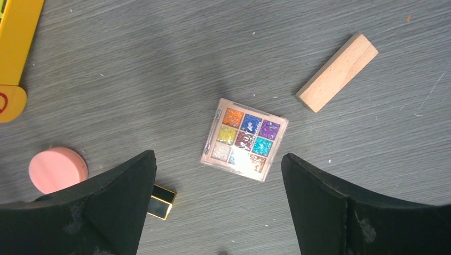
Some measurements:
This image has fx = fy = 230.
- After rotating the image 180 degrees, would the pink compact be shown higher than the plain wooden block at (354, 55)?
= yes
- Which direction, right or left, do you sweep the pink compact to get it farther from the gripper, as the camera sees it?
= left
- Mirror the photo across its vertical centre line. From the eyeshadow palette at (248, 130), which way is the plain wooden block at (354, 55) now, left or right?
= left
- From the camera's view, which side of the pink compact should I push, left or right, to slide it toward the plain wooden block at (354, 55)?
= left
